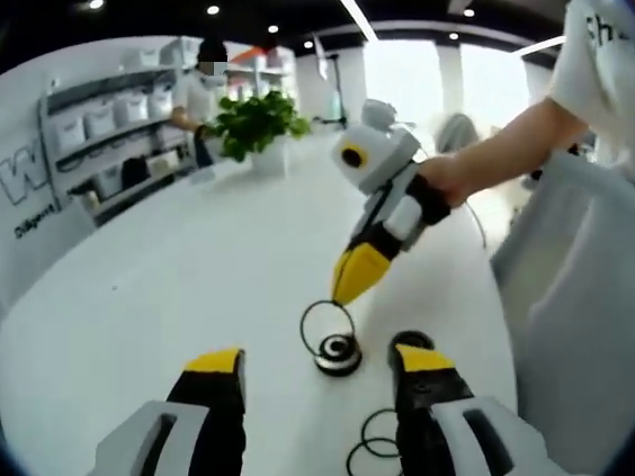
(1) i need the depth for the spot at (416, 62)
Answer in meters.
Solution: 3.833m
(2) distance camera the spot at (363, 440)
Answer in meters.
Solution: 0.128m
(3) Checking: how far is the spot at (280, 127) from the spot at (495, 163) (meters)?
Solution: 0.662m
